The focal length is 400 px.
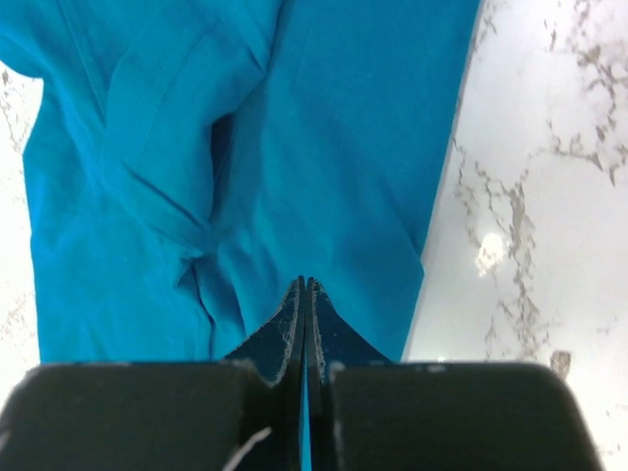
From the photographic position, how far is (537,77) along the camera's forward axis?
13.4 cm

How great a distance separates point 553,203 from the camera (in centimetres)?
14.2

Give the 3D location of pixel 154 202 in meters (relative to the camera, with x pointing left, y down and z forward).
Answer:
(0.058, -0.012, 0.143)

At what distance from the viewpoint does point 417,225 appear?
156mm

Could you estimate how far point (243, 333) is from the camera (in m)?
0.18

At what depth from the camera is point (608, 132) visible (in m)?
0.13

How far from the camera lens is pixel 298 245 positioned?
0.17 metres

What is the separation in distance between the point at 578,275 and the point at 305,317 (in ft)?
0.35

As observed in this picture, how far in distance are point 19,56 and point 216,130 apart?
97mm

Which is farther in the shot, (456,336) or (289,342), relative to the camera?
(456,336)

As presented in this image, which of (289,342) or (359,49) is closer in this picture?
(289,342)

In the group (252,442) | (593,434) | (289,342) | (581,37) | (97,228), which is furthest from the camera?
(97,228)

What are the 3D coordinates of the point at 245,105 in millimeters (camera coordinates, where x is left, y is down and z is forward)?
(27, -51, 155)

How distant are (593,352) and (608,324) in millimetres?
12

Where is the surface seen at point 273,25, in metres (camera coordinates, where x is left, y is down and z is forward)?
(0.015, -0.076, 0.142)

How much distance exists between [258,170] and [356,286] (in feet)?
0.21

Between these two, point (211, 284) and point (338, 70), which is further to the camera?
point (211, 284)

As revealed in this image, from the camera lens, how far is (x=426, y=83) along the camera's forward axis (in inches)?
5.58

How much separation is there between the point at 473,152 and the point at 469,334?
0.07 meters

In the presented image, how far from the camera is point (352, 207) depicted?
0.16m

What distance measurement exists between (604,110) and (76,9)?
0.672 feet

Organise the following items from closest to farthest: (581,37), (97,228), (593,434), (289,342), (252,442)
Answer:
(252,442)
(289,342)
(581,37)
(593,434)
(97,228)

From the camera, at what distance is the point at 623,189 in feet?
0.44
